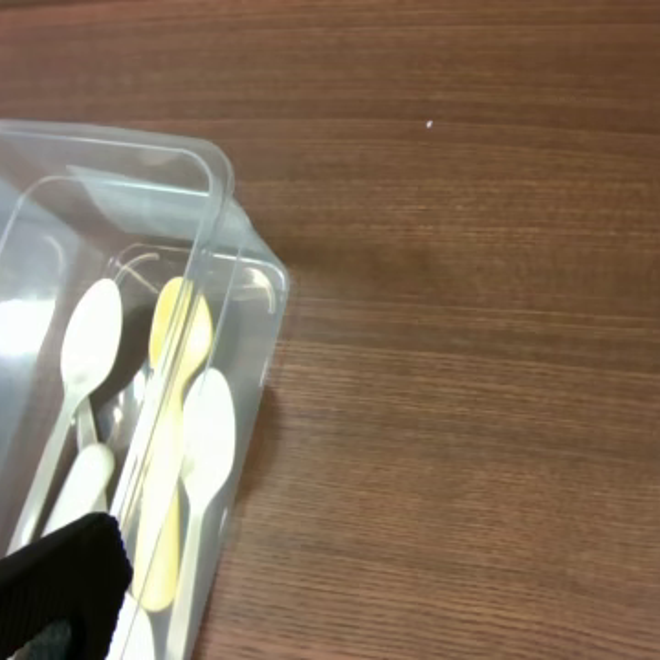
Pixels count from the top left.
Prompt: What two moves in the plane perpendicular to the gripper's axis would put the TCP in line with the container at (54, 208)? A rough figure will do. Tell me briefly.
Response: Just 18 centimetres to the left and 0 centimetres up.

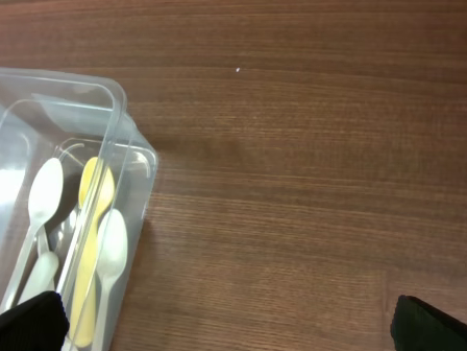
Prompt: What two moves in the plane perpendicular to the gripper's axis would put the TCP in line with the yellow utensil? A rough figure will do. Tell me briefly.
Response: Just 12 centimetres to the left and 14 centimetres down.

